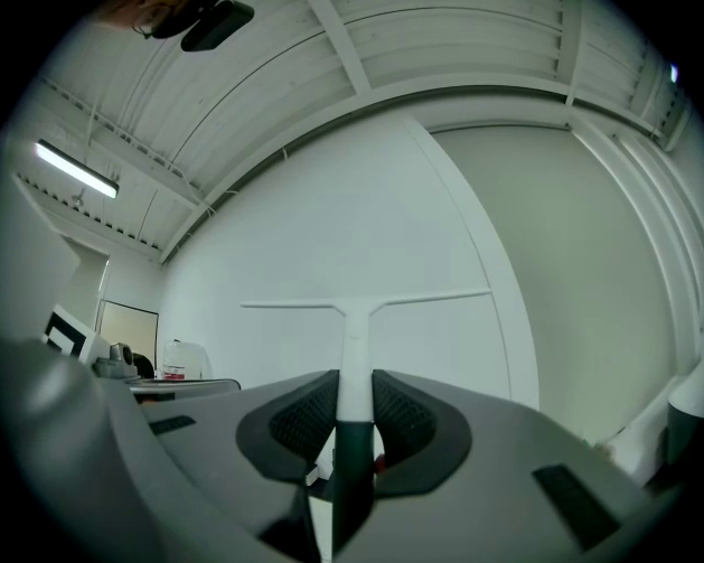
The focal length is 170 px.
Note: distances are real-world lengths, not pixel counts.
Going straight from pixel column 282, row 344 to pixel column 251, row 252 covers 59.4 centimetres.
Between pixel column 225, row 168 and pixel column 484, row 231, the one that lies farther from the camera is pixel column 225, row 168.
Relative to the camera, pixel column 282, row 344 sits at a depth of 62.0 centimetres.
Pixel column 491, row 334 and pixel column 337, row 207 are 74.2 centimetres apart.
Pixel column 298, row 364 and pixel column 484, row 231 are 78.7 centimetres apart.
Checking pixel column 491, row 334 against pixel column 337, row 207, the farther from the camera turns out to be pixel column 337, row 207.
